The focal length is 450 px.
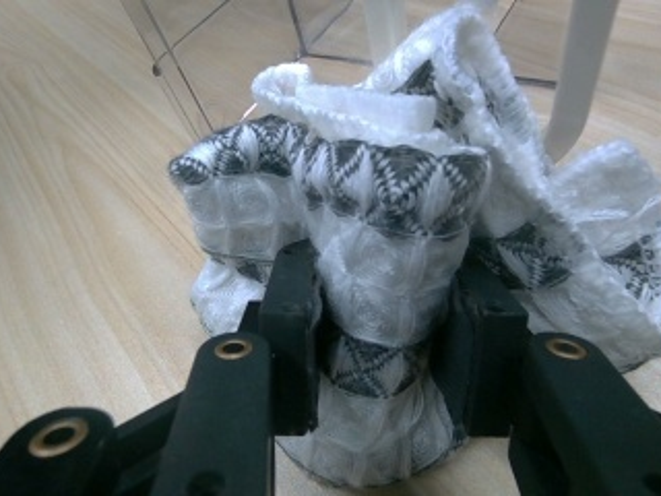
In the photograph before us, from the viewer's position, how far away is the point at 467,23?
0.244 feet

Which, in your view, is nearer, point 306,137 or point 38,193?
point 306,137

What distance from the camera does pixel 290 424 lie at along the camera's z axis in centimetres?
7.5

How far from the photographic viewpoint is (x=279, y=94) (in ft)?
0.27

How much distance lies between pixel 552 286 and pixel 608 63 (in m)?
0.13

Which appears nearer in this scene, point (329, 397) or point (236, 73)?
point (329, 397)

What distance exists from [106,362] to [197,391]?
0.09m

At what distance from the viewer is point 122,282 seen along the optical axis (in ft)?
0.49

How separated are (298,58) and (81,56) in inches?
5.41

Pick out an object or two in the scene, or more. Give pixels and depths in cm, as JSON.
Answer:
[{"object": "bunched cloth", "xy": [412, 207], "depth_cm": 6.4}]

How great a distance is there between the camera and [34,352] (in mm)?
141

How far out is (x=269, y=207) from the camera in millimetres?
87

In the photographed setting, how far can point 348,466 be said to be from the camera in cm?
8.5

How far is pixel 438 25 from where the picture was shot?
0.248ft

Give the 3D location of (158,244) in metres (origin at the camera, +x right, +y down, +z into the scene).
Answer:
(-0.061, -0.001, 0.158)

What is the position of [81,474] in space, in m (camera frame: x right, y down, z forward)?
(-0.029, 0.026, 0.051)

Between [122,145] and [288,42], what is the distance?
9.5cm

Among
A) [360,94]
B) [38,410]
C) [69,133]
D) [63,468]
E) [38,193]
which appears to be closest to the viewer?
[63,468]
